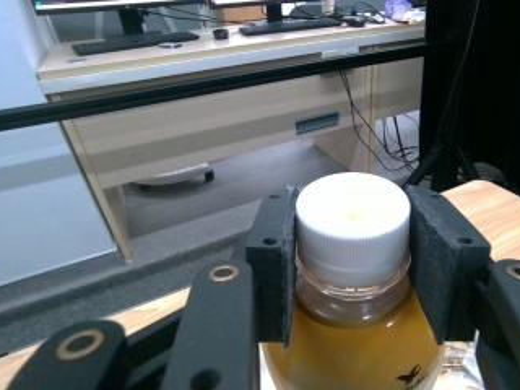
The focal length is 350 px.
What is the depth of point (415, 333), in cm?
8.5
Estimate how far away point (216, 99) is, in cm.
130.7
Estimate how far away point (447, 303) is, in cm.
7.5
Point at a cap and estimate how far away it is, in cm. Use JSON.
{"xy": [353, 205], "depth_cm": 9.0}
